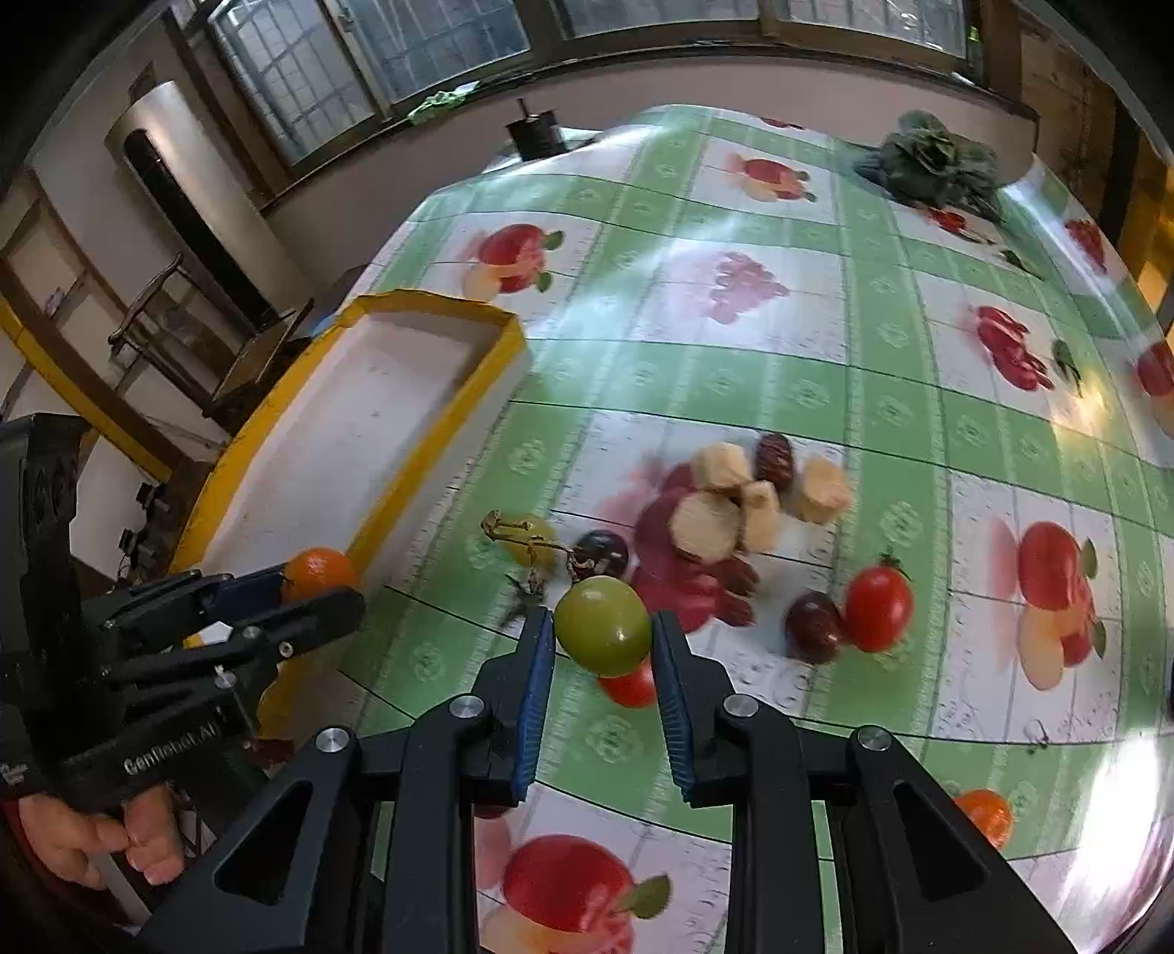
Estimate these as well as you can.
In a horizontally flipped copy of this photo, which side of the green grape near (604, 626) would the dark red grape near (813, 626) be on: left or right?
[A] left
[B] right
A
If this photo were rotated 90 degrees counterclockwise, would the green grape near (604, 626) be above or below the dark red grape near (813, 626)?
[A] below
[B] above
A
For someone standing in front of the camera and facing it, is the red cherry tomato near (879, 607) to their right or left?
[A] right
[B] left
B
